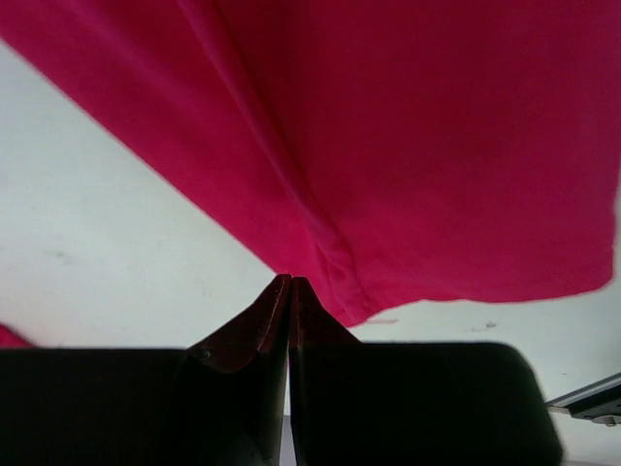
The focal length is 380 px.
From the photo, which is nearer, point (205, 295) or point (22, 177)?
point (22, 177)

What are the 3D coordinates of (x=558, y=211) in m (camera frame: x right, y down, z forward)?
(0.107, -0.012, 0.159)

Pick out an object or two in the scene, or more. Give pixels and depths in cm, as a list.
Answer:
- shirt [408, 146]: 14.4 cm

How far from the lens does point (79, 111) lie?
144mm

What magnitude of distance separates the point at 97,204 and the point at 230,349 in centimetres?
14.5

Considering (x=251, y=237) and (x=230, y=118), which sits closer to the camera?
(x=230, y=118)

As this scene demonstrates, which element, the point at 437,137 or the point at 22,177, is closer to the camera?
the point at 437,137

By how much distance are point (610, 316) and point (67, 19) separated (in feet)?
1.017

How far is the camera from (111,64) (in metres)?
0.129

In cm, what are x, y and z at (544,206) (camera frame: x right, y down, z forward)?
(10.0, -1.4, 15.8)

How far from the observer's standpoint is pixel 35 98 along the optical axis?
5.54 inches

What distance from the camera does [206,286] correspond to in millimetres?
237

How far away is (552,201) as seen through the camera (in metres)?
0.156

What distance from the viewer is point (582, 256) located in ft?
0.579

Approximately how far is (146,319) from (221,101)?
20.0cm

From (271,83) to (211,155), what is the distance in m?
0.042

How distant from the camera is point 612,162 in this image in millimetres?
141

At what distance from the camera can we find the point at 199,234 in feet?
0.647
